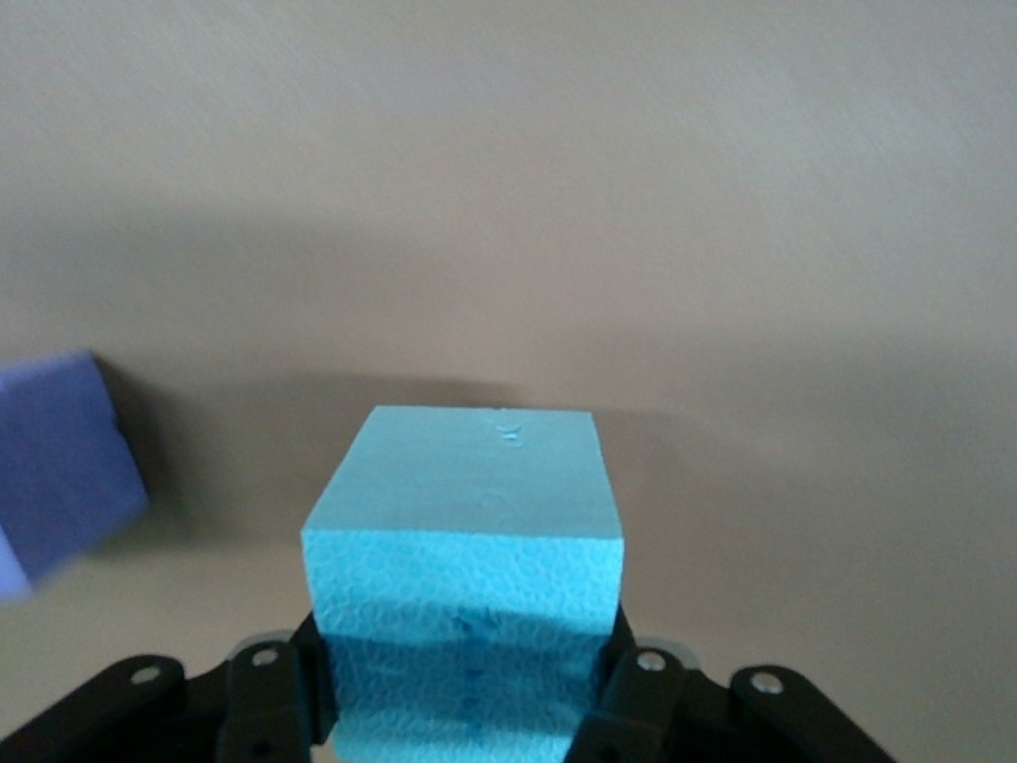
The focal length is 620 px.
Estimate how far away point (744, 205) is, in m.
0.192
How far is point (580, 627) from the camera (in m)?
0.117
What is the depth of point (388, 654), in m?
0.120
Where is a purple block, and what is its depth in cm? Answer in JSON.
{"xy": [72, 488], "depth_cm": 19.8}
